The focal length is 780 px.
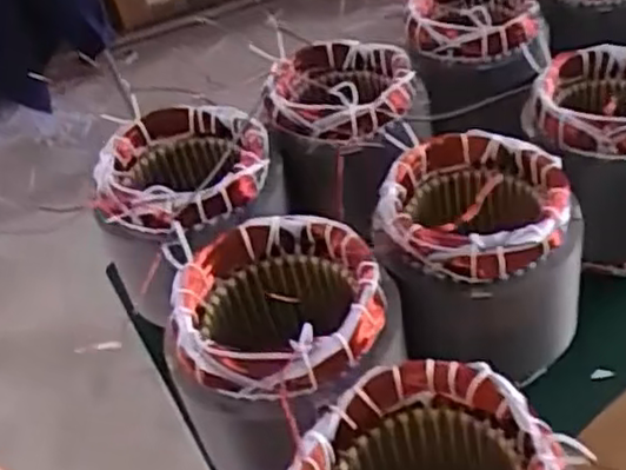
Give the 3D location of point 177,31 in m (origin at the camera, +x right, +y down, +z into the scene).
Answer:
(-0.469, -0.716, 2.798)

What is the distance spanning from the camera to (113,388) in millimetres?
1823

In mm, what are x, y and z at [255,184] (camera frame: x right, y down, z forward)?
(-45, -42, 651)

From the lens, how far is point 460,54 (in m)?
0.77

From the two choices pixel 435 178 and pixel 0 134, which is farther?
pixel 0 134

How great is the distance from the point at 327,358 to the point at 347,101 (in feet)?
0.87

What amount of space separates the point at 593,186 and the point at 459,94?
201 millimetres

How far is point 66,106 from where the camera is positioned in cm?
246.9

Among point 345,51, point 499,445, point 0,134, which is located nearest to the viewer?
point 499,445

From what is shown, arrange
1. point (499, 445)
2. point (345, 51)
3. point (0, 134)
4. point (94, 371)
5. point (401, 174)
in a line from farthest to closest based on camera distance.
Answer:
point (0, 134) > point (94, 371) > point (345, 51) > point (401, 174) > point (499, 445)

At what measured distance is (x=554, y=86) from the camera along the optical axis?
672 mm

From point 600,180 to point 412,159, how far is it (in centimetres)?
16.5

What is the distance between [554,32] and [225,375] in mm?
623

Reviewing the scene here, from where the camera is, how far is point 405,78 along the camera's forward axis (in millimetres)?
706

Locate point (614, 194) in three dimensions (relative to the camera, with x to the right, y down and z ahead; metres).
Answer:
(0.255, -0.033, 0.635)

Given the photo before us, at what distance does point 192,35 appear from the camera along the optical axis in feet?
9.02

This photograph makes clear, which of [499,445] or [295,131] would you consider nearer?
[499,445]

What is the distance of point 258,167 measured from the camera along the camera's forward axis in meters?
0.65

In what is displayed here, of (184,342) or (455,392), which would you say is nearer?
(455,392)

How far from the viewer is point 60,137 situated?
8.178 ft

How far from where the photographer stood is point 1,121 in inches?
98.88

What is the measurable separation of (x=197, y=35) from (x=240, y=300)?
7.601 ft

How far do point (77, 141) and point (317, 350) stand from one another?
2151 millimetres
